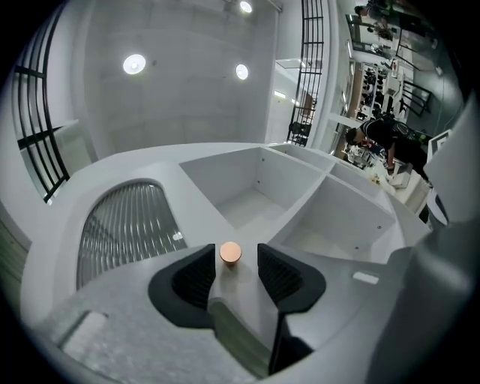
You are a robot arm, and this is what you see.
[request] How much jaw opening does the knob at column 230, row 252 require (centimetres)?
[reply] 2.1
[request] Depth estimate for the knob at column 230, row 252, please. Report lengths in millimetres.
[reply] 98
